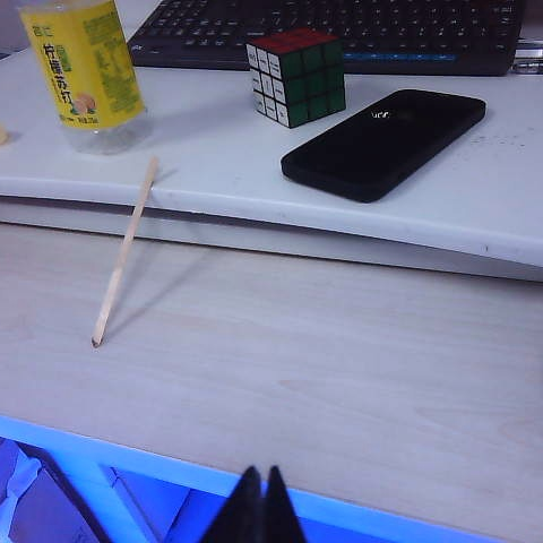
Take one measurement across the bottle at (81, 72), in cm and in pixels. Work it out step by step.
Real size ≈ 6.5 cm
Endpoints: (47, 82), (129, 58)
Size in the image = √((129 - 47)² + (82 - 58)²) = 85 px
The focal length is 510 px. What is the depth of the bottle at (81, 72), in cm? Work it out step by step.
Distance from the camera = focal length · real size / size in the image = 510 · 6.5 / 85 = 39.0 cm
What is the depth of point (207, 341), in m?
0.320
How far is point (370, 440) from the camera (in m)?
0.255
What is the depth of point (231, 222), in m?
0.369
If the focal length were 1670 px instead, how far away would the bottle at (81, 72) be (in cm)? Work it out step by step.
Distance from the camera = focal length · real size / size in the image = 1670 · 6.5 / 85 = 127.7 cm
